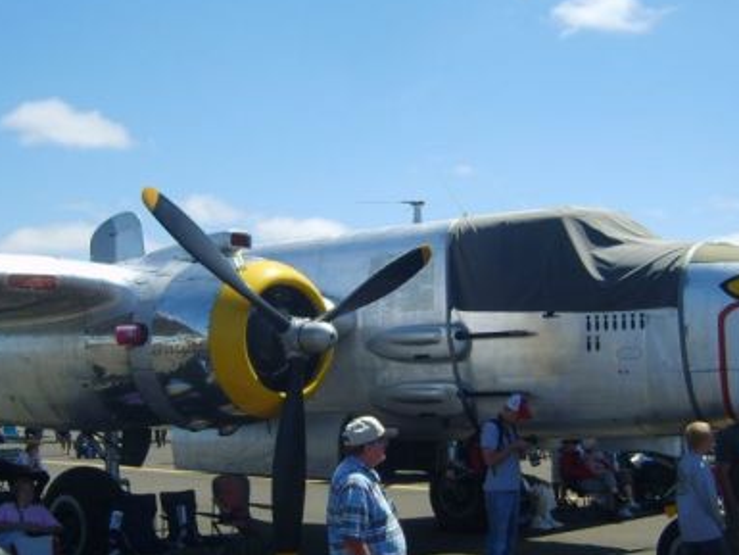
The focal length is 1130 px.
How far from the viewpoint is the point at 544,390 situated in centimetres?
1153

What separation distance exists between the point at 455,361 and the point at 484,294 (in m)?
0.78

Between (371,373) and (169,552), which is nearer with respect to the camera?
(169,552)

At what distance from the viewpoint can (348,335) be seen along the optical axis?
12742 mm

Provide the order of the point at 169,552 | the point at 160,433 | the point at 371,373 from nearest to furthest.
the point at 169,552
the point at 371,373
the point at 160,433

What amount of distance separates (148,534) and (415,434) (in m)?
3.63

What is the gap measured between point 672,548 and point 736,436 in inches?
47.6

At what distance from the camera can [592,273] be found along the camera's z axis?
1134 centimetres

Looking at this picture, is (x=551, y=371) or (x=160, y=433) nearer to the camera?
(x=551, y=371)

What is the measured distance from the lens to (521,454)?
10.1 metres

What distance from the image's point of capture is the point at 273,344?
36.7 ft

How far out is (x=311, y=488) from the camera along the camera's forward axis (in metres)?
22.5

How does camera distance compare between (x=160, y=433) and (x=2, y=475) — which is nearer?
(x=2, y=475)

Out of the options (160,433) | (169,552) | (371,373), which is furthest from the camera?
(160,433)

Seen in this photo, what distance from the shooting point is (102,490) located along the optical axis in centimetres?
1142

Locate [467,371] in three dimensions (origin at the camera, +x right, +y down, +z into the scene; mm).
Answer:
(1043, 1004, 12000)

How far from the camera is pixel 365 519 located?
594cm

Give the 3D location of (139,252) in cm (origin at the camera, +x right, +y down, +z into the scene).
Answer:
(-314, -34, 1540)

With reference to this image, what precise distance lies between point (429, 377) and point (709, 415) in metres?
3.00

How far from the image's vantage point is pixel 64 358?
12.0 meters

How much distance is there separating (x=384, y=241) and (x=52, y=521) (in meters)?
4.76

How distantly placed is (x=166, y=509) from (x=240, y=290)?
96.4 inches

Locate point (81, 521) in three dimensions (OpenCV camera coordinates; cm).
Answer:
(-291, 247, 1134)
